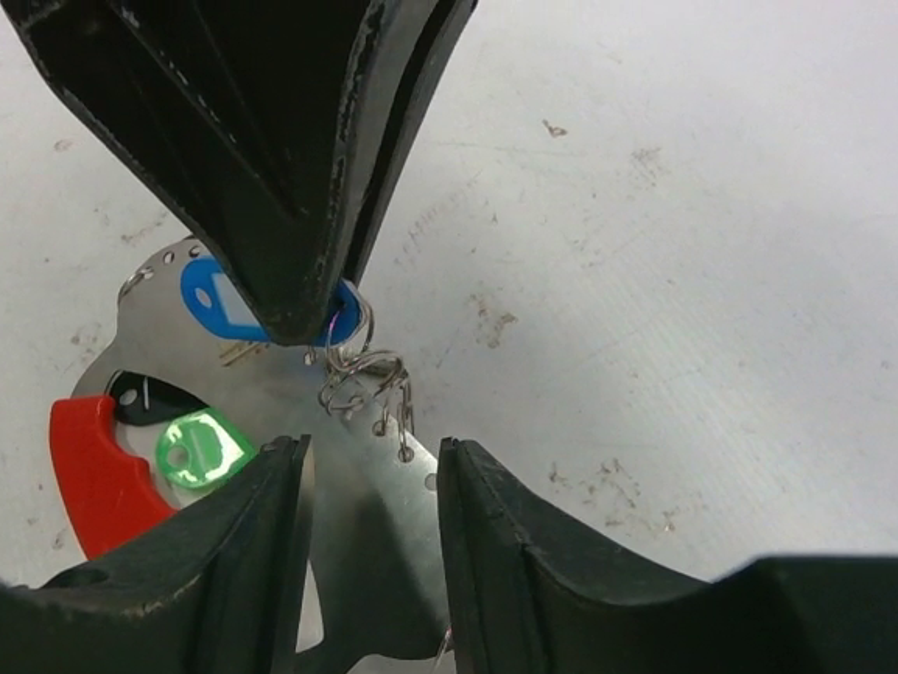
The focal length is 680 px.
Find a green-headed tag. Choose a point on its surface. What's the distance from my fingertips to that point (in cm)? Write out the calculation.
Where the fingertips would meet: pixel (373, 455), depth ≈ 14.9 cm
Green-headed tag: pixel (201, 452), depth ≈ 18.8 cm
Ahead = object depth - fingertip depth = 18.8 - 14.9 = 3.9 cm
Right of the fingertips ≈ -4.9 cm
Down from the fingertips ≈ 0.4 cm
Straight-line distance = √(ahead² + right² + down²) = √(3.9² + (-4.9)² + 0.4²) = 6.3 cm
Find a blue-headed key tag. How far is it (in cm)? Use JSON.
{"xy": [215, 301], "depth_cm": 16.0}
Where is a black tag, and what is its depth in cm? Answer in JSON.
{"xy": [140, 397], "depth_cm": 19.9}
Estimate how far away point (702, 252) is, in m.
0.24
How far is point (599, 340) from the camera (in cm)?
22.3
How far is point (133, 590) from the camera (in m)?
0.07
